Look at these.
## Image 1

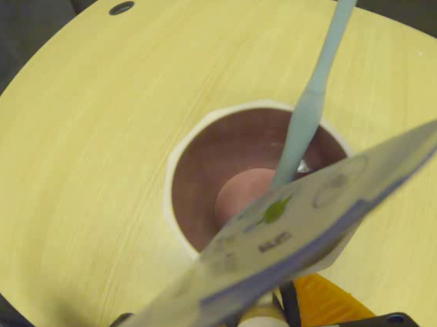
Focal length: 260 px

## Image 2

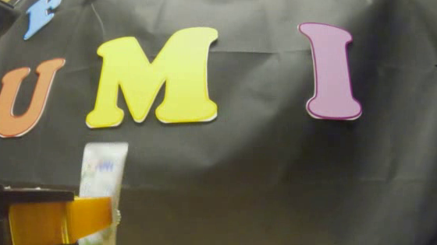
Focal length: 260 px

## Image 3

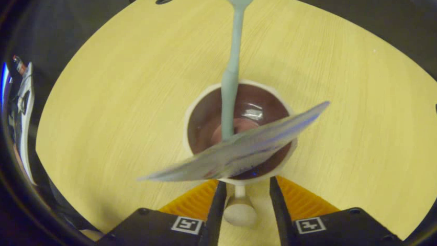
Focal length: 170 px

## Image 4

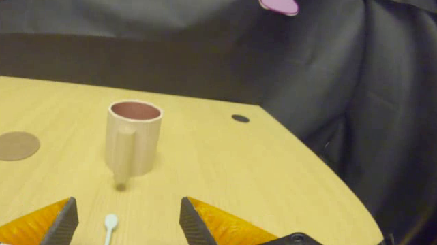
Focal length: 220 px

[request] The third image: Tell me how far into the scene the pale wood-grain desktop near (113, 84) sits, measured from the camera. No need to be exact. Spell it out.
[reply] Twenty-seven centimetres
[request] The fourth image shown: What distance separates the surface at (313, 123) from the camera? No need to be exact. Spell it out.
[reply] Eighty-seven centimetres
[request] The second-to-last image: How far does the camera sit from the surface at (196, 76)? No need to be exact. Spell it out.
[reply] Twenty-six centimetres
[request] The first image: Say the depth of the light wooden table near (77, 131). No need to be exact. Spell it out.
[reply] Thirty centimetres
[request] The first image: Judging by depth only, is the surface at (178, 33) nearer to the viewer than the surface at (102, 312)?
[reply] Nope
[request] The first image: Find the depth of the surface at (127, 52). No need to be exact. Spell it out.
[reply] Thirty-three centimetres
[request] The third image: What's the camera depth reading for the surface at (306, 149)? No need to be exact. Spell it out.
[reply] Twenty-one centimetres
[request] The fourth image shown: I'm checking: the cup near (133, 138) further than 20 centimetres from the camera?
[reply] Yep
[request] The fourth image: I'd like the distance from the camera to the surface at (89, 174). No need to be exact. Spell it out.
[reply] Twenty-five centimetres
